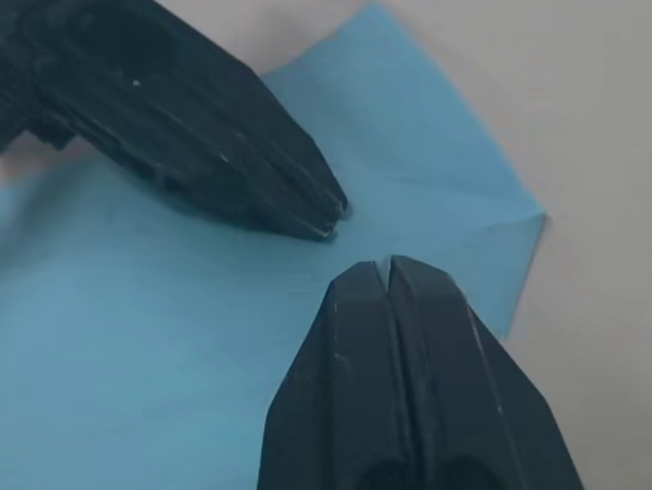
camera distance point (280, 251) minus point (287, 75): -2.7cm
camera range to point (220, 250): 13.4cm
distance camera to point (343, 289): 8.0cm
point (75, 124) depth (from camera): 12.6cm
